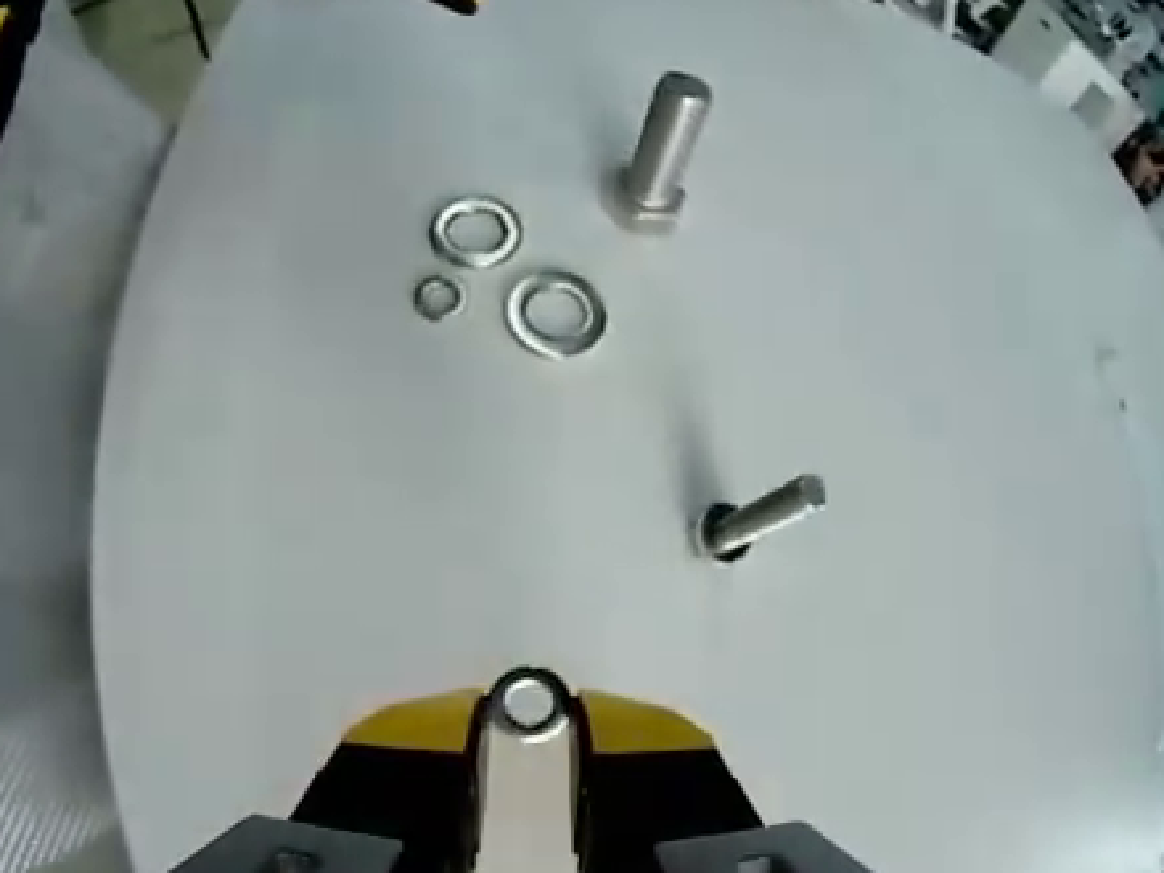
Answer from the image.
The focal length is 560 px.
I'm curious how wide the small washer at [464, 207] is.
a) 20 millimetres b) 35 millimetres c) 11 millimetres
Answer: b) 35 millimetres
